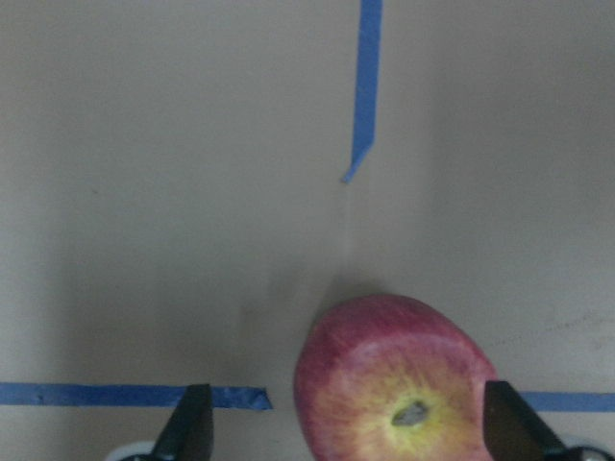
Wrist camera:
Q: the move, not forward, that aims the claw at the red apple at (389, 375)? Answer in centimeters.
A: Right by 1.5cm, then up by 0.9cm.
